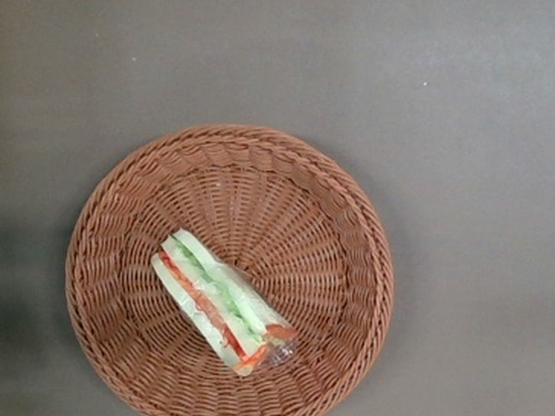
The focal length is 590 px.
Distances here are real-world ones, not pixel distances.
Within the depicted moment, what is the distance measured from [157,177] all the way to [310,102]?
0.156 meters

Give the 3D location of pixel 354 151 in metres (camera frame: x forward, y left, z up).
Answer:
(0.562, -0.073, 0.052)

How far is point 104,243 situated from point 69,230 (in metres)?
0.056

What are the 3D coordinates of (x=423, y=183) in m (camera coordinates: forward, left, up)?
(0.566, -0.139, 0.023)

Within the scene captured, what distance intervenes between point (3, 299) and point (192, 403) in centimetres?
21.4

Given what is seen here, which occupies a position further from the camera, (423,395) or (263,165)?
(423,395)

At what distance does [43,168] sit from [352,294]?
1.039 ft

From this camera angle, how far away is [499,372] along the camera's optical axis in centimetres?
59.1

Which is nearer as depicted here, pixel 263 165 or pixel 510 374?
pixel 263 165

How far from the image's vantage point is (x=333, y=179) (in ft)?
1.676

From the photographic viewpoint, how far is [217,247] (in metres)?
0.560

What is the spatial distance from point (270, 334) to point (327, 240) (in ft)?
0.401

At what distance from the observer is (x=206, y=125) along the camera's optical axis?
50.8cm

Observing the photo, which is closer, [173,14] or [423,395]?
[173,14]

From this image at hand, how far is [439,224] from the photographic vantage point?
0.571 meters

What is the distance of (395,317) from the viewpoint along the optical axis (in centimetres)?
58.4

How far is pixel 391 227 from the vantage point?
0.572 m

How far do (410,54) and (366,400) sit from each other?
0.344 metres

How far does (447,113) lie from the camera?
0.557m

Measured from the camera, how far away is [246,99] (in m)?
0.558

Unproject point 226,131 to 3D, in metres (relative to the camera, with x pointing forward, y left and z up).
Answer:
(0.508, 0.043, 0.063)
